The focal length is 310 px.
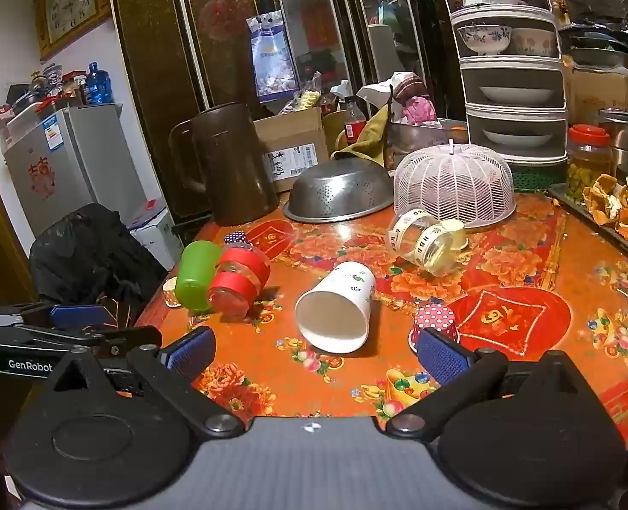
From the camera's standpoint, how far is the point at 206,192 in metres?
0.700

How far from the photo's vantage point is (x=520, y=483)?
1.29 inches

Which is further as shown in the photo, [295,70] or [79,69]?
[79,69]

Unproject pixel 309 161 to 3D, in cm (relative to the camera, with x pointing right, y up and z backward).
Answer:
(-1.2, 23.9, -78.9)

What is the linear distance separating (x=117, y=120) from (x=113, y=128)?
0.326 feet

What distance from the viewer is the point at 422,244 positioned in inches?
14.00

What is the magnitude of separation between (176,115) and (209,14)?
1.504 ft

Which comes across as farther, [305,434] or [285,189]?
[285,189]

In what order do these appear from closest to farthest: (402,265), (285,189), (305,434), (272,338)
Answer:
1. (305,434)
2. (272,338)
3. (402,265)
4. (285,189)

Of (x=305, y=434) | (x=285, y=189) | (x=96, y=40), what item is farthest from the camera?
(x=96, y=40)

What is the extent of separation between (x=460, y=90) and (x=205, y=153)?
1.101 m

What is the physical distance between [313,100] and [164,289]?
0.597 m

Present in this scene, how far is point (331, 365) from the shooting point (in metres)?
0.298

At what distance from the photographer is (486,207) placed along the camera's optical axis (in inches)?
17.06

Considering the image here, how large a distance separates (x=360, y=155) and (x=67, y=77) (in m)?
1.784

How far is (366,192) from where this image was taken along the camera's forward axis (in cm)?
59.7

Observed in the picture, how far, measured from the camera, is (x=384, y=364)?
0.283m

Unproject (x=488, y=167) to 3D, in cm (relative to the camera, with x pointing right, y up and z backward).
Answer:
(28.1, 14.0, -44.3)

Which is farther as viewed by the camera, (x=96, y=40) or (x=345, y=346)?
(x=96, y=40)

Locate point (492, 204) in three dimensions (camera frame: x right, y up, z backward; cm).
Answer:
(27.6, 7.8, -43.3)

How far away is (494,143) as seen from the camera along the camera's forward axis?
0.573 metres

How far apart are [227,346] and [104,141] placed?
5.325ft

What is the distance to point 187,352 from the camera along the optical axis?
0.344 feet
